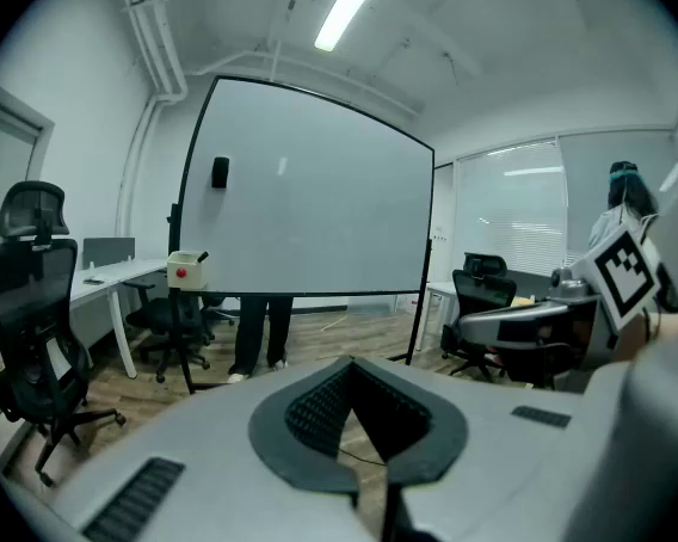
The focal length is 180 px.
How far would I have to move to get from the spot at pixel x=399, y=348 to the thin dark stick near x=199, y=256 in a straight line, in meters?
around 2.005 meters
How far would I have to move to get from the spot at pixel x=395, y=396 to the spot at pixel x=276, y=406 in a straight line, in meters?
around 0.049 meters
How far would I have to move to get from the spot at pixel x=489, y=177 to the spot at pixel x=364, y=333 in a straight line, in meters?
around 2.560 meters
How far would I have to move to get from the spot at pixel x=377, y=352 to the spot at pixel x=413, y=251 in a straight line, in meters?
around 1.281 meters
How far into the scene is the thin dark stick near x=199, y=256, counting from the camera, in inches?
around 20.7 inches
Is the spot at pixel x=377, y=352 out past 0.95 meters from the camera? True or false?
true
